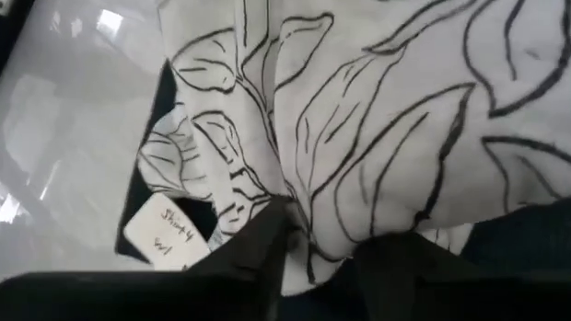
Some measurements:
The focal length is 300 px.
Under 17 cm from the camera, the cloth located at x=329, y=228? yes
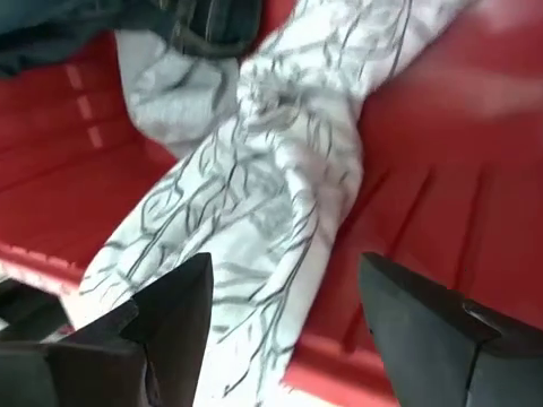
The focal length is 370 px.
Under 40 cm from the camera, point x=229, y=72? yes
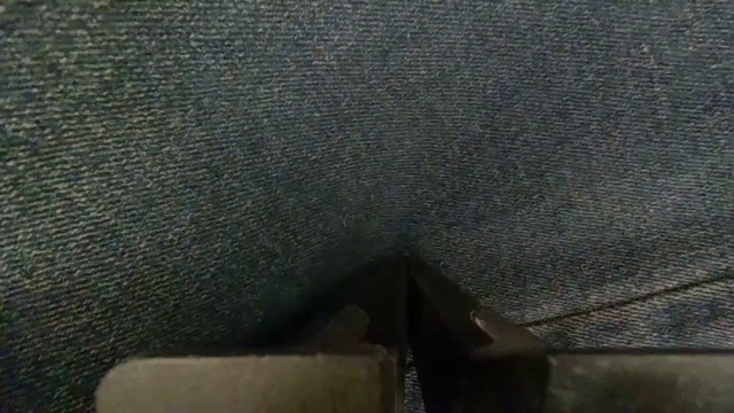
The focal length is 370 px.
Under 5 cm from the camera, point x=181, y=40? no
